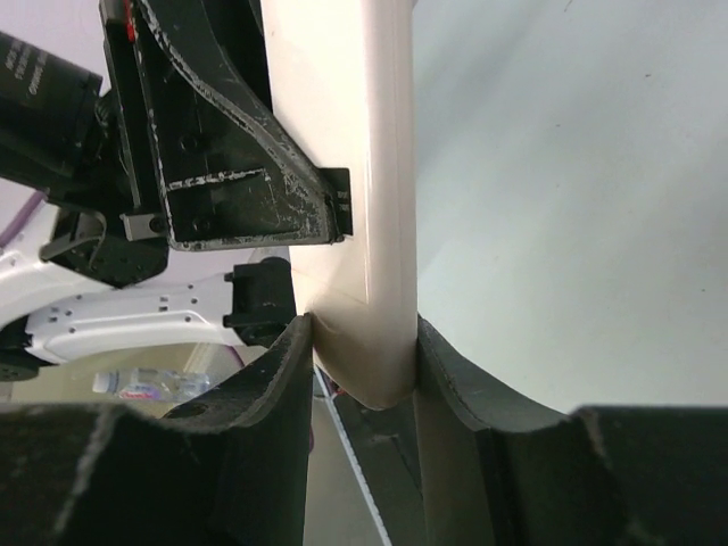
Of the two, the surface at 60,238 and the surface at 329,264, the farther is the surface at 60,238.
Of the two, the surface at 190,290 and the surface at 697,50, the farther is the surface at 190,290.
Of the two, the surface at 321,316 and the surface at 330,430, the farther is the surface at 330,430.
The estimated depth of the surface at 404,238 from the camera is 11.3 cm.
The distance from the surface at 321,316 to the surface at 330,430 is 42.0 cm.
